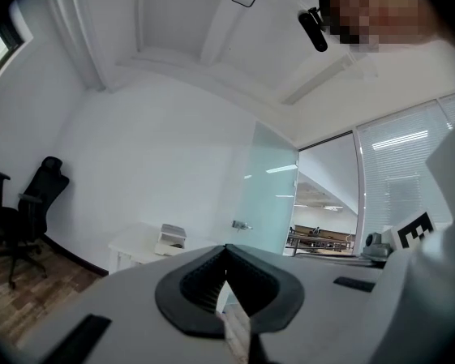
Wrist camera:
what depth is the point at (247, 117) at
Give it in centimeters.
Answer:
159.4 centimeters
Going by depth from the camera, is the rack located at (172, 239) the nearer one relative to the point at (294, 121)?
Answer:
Yes
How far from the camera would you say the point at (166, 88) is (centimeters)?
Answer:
120.4 centimeters
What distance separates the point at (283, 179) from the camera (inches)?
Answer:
63.6 inches
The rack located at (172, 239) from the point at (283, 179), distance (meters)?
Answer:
1.504 meters
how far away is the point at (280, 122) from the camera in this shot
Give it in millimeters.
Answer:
1976 millimeters
